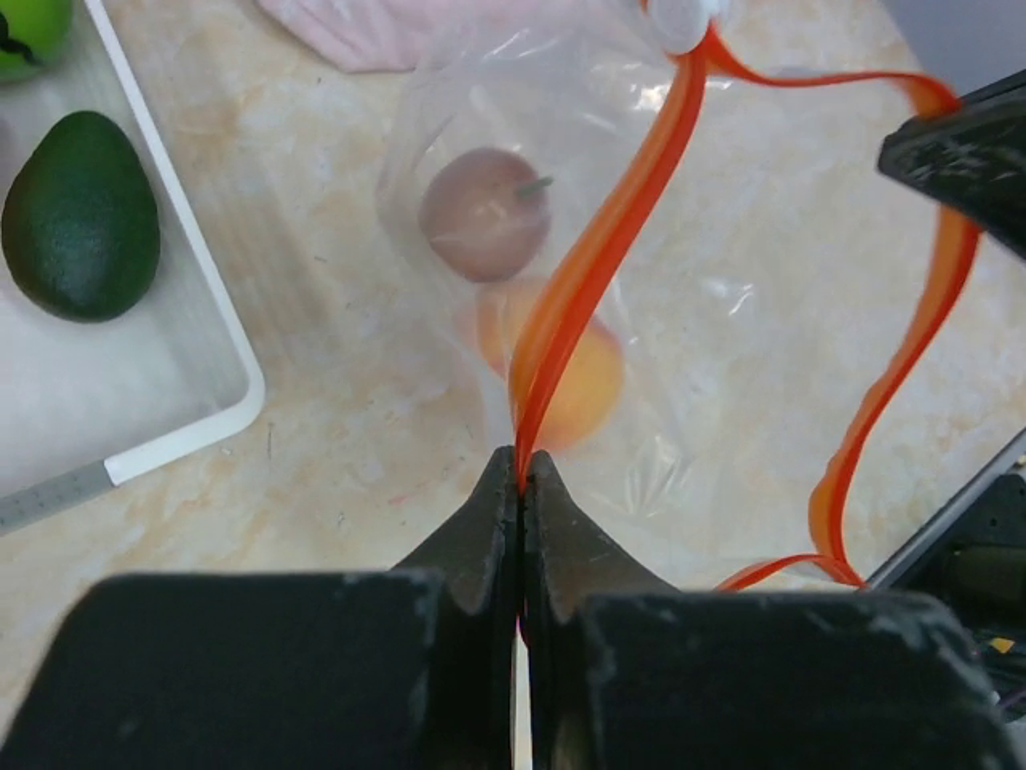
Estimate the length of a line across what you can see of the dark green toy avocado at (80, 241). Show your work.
Actual size ~ 9.6 cm
Edges: (80, 111), (80, 321)
Size in the image = 321 - 111 = 210 px
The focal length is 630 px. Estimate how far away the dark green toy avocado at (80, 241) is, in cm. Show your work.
Depth = focal length * actual size / size in the image = 630 * 9.6 / 210 = 28.8 cm
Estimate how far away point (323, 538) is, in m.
0.33
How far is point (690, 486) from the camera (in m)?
0.40
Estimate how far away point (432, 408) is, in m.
0.36
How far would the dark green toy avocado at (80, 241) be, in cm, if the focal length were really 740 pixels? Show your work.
Depth = focal length * actual size / size in the image = 740 * 9.6 / 210 = 33.8 cm
